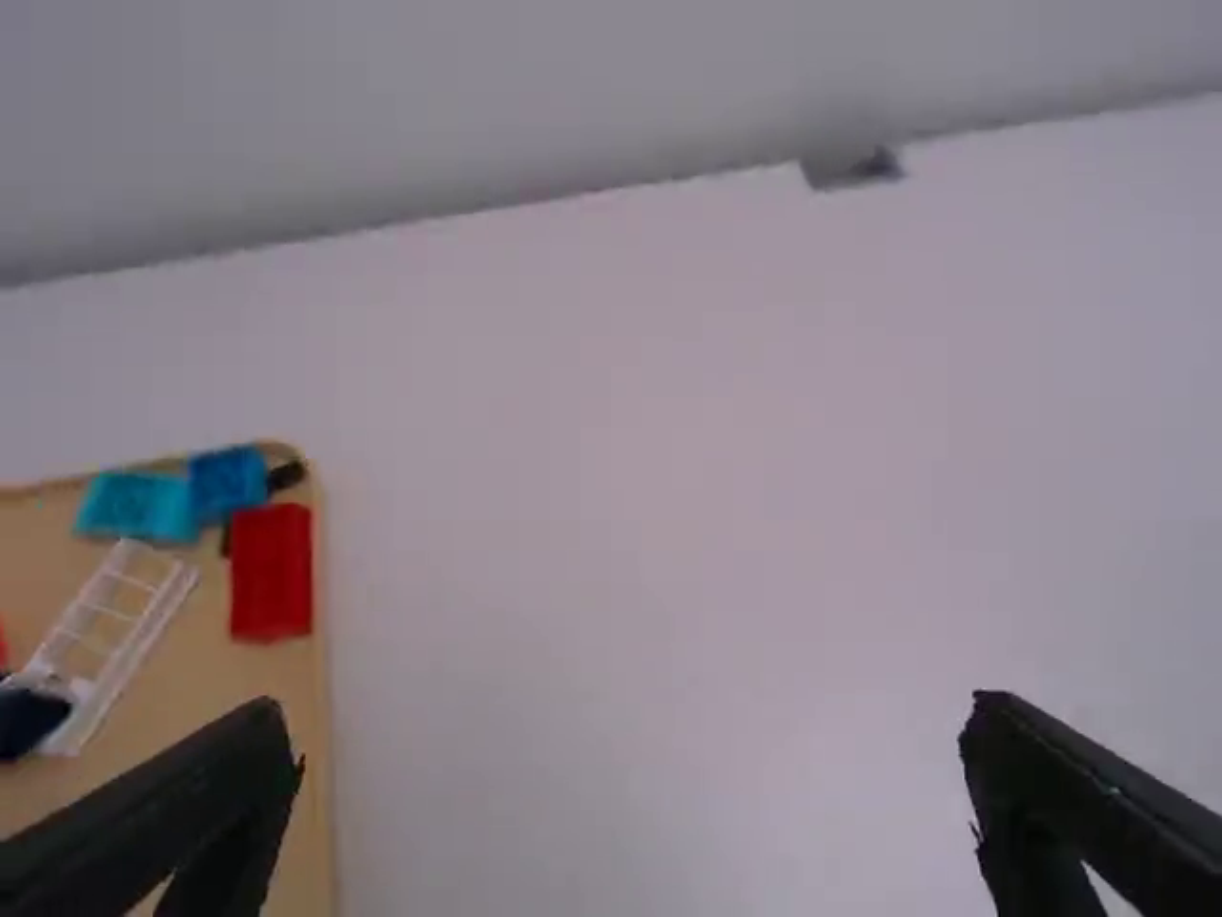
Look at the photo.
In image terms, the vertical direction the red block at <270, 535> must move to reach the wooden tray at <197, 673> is down.
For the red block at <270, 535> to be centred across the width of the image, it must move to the right.
